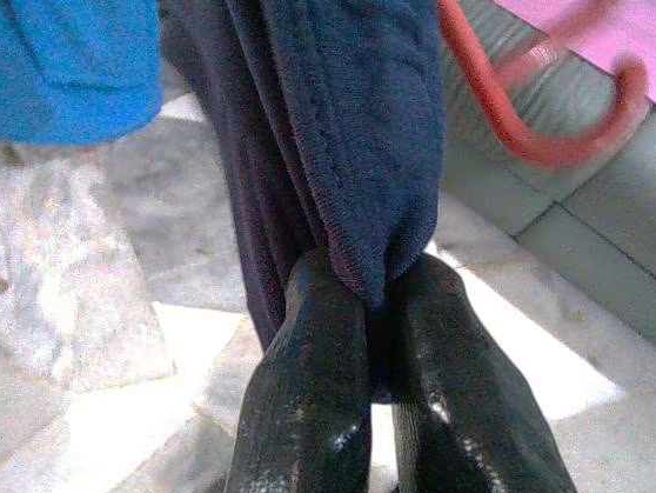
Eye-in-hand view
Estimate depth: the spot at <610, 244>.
around 83.4 cm

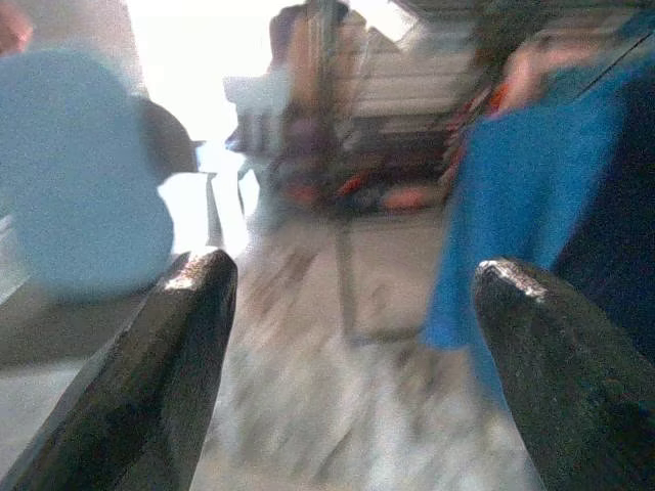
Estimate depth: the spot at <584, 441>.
around 6.2 cm

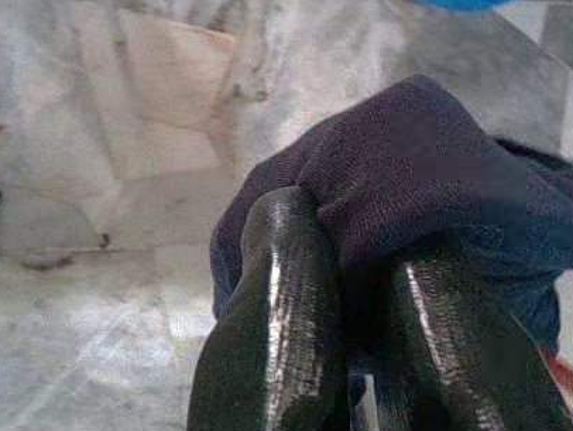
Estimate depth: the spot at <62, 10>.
around 101.1 cm

